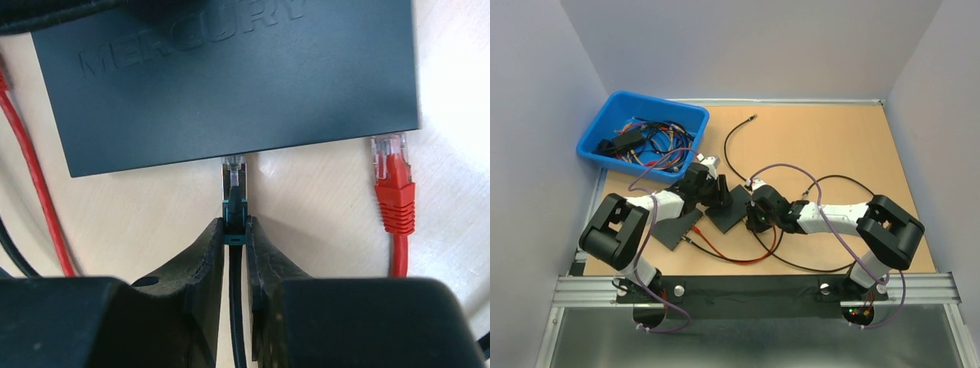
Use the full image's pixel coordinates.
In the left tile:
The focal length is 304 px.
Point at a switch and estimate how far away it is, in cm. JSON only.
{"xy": [229, 77], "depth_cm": 11.6}
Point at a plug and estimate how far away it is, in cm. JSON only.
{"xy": [234, 184], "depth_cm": 14.2}
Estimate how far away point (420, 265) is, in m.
0.134
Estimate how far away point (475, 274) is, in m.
0.129
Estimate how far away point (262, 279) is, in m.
0.076
